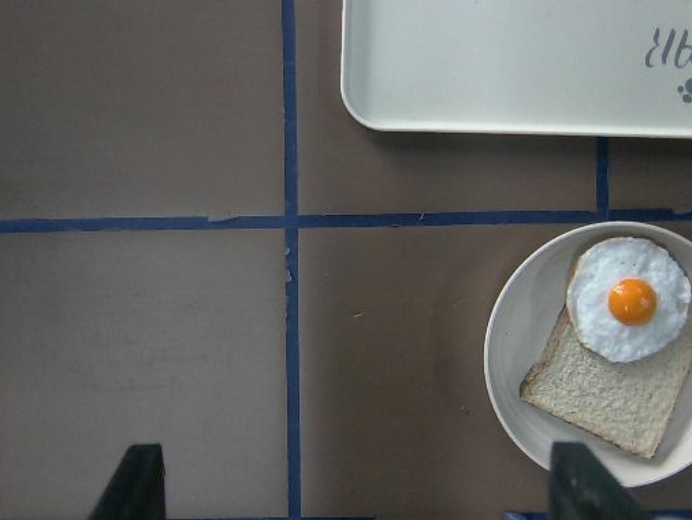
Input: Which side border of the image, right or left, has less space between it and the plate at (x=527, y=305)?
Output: right
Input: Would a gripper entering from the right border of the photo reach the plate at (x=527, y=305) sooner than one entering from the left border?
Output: yes
